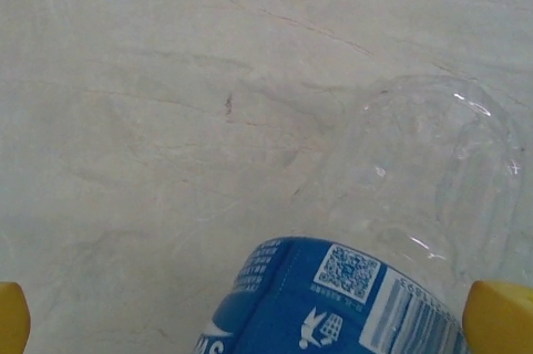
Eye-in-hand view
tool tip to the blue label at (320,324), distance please 0.6 in
